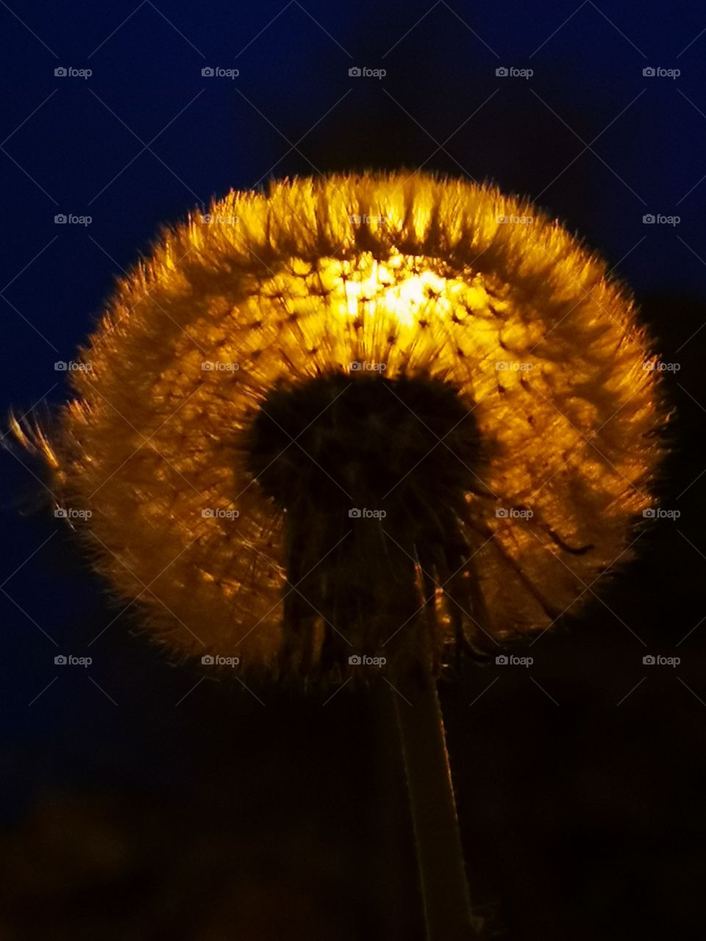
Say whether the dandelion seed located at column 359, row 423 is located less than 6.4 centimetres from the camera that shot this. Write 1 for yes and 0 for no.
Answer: 0
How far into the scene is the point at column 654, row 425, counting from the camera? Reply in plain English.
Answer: Maybe 9.8 centimetres.
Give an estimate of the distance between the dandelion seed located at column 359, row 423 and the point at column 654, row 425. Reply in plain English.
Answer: Somewhere around 2.3 centimetres.
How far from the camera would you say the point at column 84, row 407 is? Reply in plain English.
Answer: Around 9.8 centimetres.
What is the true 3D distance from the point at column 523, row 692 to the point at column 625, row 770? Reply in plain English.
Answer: Somewhere around 1.0 centimetres.
